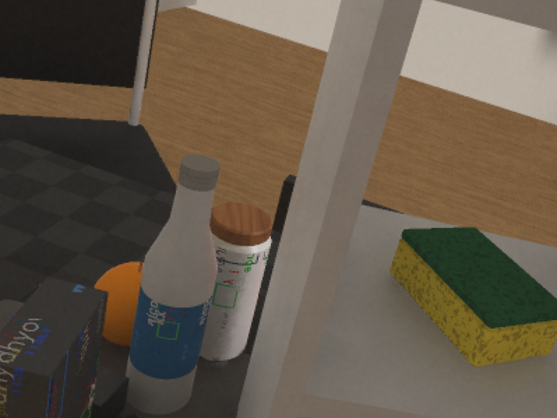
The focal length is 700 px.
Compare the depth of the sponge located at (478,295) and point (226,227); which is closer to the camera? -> The sponge located at (478,295), I think.
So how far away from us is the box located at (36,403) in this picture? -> The box located at (36,403) sits about 39.5 cm away.
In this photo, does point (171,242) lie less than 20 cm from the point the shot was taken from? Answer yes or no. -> no
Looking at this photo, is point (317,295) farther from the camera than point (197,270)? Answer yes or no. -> no
